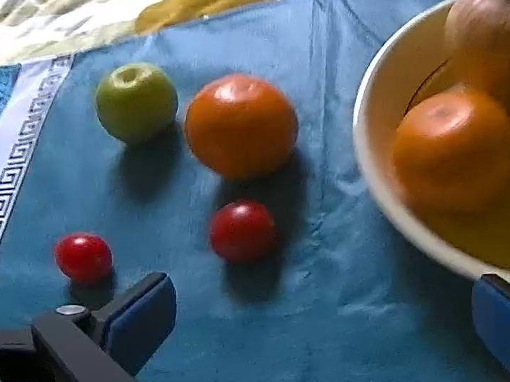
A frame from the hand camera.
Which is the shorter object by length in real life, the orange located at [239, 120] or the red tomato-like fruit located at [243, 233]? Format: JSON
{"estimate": "red tomato-like fruit"}
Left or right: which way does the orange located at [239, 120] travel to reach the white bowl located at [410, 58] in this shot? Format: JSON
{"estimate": "right"}
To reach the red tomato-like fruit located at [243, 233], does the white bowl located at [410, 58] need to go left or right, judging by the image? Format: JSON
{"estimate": "left"}
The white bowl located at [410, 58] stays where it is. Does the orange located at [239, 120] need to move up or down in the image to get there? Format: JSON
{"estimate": "up"}
